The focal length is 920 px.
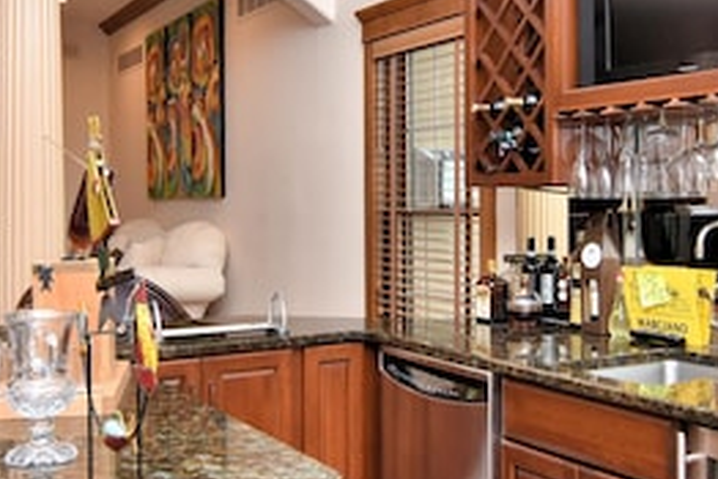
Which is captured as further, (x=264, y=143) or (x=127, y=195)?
(x=127, y=195)

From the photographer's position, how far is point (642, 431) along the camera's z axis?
2.14 metres

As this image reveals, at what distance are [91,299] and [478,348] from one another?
114 cm

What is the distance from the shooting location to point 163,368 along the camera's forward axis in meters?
2.97

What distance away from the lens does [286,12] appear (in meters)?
5.94

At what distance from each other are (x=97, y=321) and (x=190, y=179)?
573 cm

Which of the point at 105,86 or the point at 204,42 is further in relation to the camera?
the point at 105,86

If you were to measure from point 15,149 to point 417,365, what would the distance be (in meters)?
2.85

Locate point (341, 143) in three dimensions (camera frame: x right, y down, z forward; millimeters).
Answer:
(-100, -558, 5317)

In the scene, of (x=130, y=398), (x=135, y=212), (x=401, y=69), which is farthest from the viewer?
(x=135, y=212)

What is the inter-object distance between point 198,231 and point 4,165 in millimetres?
2414

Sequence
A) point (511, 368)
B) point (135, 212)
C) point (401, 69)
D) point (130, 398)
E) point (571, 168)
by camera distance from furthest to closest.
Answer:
point (135, 212) → point (401, 69) → point (571, 168) → point (511, 368) → point (130, 398)

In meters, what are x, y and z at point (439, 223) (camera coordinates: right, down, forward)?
(0.39, -0.08, 4.46)

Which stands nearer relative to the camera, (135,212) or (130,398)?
(130,398)

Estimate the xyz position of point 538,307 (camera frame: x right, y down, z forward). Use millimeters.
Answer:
(643, 242, 3289)

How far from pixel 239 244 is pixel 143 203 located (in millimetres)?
2742

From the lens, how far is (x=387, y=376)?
3.17 meters

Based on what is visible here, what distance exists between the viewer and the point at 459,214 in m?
4.24

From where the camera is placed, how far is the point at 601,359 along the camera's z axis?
260 centimetres

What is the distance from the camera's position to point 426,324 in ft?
11.2

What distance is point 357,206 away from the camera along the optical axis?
516 centimetres

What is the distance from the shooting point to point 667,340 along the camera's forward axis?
9.15 ft

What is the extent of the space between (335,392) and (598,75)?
4.57 ft
